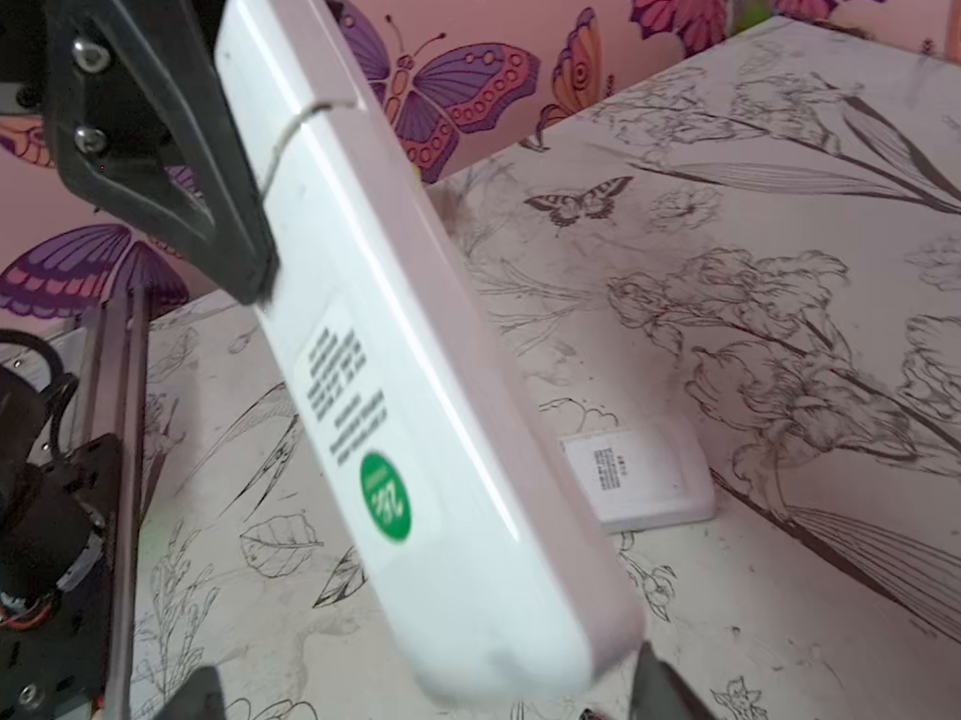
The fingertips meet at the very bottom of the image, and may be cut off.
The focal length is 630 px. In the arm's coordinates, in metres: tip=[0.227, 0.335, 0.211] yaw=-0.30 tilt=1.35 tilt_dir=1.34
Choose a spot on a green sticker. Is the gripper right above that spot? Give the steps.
Green sticker: pixel (383, 490)
Going straight down, the gripper lands: below the picture
Error right in the picture ≈ -0.003 m
Error up in the picture ≈ 0.029 m
Picture right, in the arm's axes = (cos(yaw), sin(yaw)) = (cos(-0.30), sin(-0.30)) = (0.955, -0.296)
Picture up, in the arm's axes = (-sin(yaw), cos(yaw)) = (0.296, 0.955)
Move = error right × picture right + error up × picture up = -0.003 × (0.955, -0.296) + 0.029 × (0.296, 0.955) = (0.006, 0.029) m
Goal = tip + move = (0.227, 0.335) + (0.006, 0.029) = (0.233, 0.364) m
Length of the move = √(0.006² + 0.029²) = 0.030 m
Lined up (within 0.02 m)? 0.030 ≥ 0.02, so no
